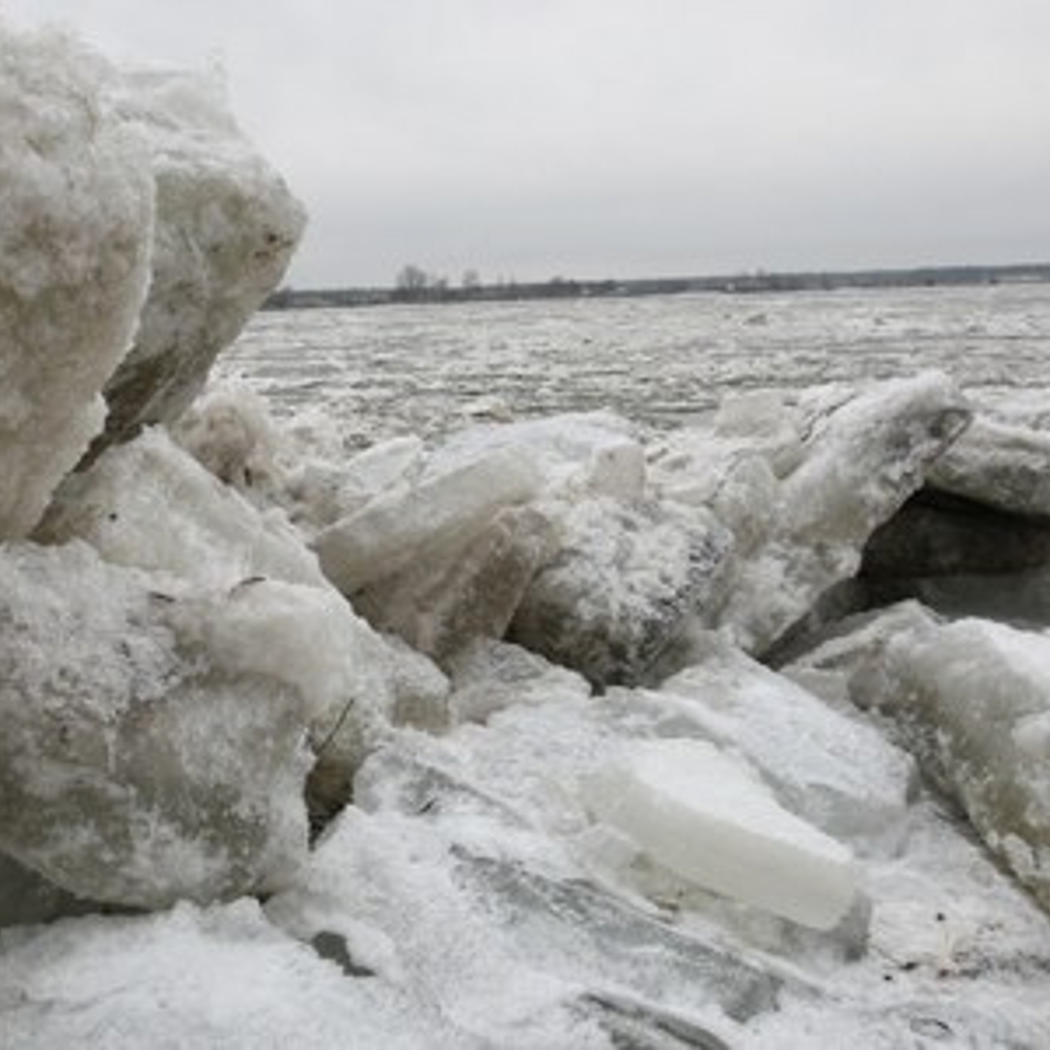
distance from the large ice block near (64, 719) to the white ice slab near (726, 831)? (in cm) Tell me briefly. 108 cm
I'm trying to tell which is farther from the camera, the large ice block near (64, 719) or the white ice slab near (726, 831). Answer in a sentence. It would be the white ice slab.
